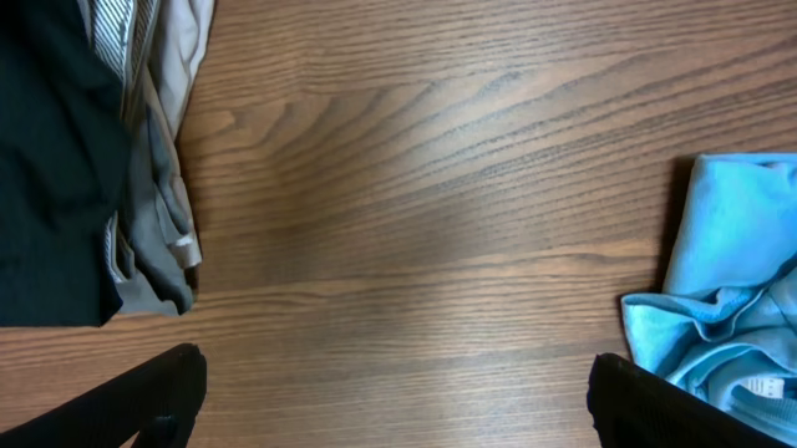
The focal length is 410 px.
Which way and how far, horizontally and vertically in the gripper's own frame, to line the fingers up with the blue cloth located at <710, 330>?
0.200m right and 0.102m down.
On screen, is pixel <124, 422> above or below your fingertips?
Below.
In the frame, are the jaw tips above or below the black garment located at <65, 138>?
Below.
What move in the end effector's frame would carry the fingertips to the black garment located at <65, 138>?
0.130m left, 0.034m up and 0.084m forward.
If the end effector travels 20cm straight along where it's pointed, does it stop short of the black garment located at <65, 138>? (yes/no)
No.
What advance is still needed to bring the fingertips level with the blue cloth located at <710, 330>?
Around 0.131m.
